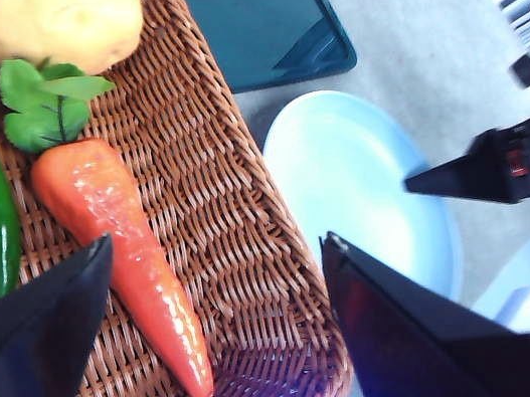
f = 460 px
After mirroring the image left-to-right, which would appear higher, the carrot or the potato? the potato
For the shortest reach from an image edge to the carrot, should the arm enter from the left or right edge? left
